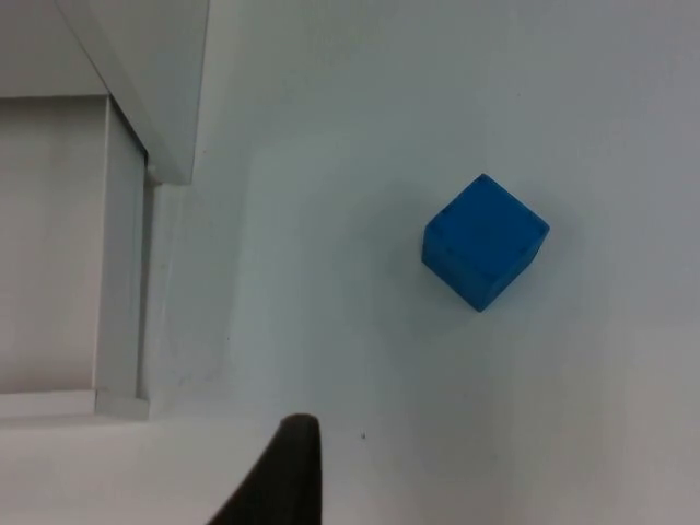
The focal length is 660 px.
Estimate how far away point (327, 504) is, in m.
0.36
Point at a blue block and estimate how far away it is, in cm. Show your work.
Pixel: (479, 243)
Endpoints: (444, 280), (518, 201)
Size in pixels = √((518 − 444)² + (280 − 201)²) = 108 px
True size ≈ 6.3 cm
Distance = focal length × true size / size in pixels = 660 × 6.3 / 108 = 38.5 cm
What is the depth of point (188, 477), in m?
0.37
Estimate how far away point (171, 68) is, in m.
0.40
